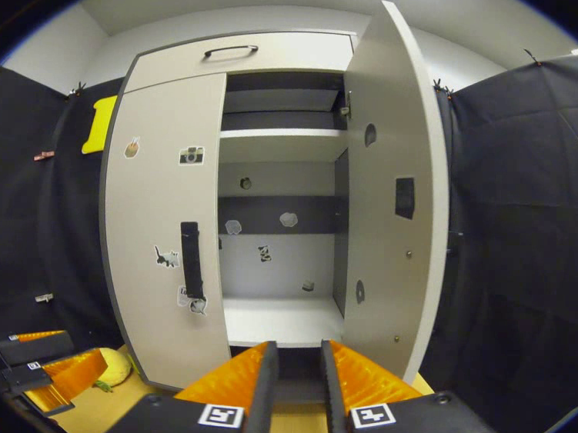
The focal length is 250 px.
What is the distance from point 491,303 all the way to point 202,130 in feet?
3.629

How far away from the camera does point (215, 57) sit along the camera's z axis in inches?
15.56

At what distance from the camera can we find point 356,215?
37.1 centimetres

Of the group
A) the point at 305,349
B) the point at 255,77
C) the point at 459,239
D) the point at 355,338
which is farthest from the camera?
the point at 459,239

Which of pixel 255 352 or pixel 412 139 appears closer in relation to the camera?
pixel 255 352

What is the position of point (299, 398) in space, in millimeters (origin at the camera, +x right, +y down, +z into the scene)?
(20, 495, 440)

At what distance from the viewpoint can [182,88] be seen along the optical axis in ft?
1.287

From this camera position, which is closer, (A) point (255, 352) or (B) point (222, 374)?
(B) point (222, 374)

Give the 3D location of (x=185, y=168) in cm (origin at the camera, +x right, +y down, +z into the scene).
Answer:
(-17.9, -9.7, 39.5)

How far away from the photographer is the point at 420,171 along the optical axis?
177mm

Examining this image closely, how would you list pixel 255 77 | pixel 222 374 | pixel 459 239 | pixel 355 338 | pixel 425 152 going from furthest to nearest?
pixel 459 239, pixel 255 77, pixel 355 338, pixel 425 152, pixel 222 374

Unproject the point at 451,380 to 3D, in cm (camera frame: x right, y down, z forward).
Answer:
(75.7, 85.6, 71.4)

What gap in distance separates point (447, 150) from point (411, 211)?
99.9 cm

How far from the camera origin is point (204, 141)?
1.297 feet

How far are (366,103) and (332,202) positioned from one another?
40.8 cm

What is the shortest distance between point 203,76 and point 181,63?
0.086 metres

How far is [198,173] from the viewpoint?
396 mm

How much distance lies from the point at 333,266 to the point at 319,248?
76 mm

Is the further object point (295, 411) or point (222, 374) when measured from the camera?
point (295, 411)

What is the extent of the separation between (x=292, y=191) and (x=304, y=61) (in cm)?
39.3

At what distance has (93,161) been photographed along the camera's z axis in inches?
28.39

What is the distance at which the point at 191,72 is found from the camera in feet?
1.293

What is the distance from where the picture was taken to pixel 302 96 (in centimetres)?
54.8
